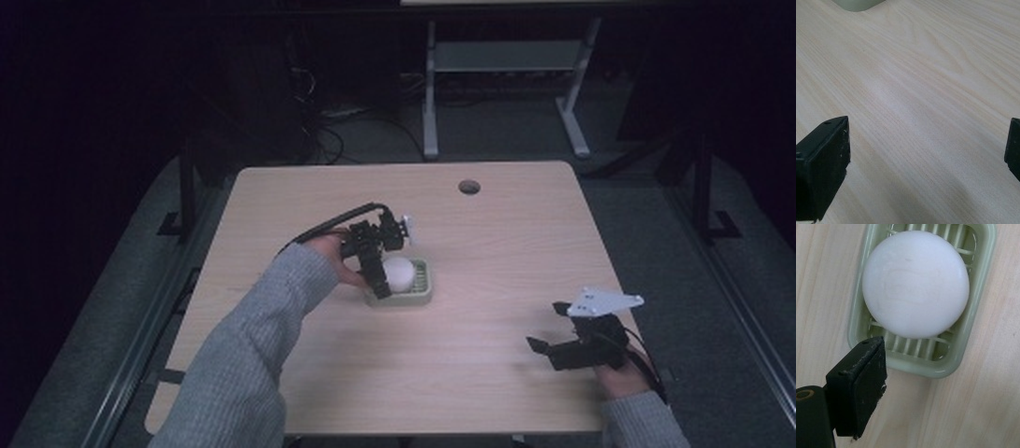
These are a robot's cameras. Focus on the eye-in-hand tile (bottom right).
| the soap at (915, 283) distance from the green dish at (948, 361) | 2.4 inches |
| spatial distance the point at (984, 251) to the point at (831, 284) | 5.0 inches |
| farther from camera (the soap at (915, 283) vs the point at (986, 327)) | The point at (986, 327) |
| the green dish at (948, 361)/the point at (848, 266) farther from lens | The point at (848, 266) |
